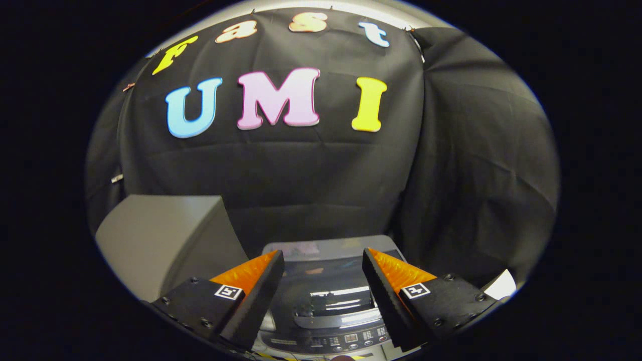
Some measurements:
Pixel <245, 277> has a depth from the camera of 85 mm.
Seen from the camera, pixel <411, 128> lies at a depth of 733 mm.
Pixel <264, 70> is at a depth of 458 mm.
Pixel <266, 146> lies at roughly 607 mm from the camera.
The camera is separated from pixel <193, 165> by 544 mm.
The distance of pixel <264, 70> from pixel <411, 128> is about 784 mm.
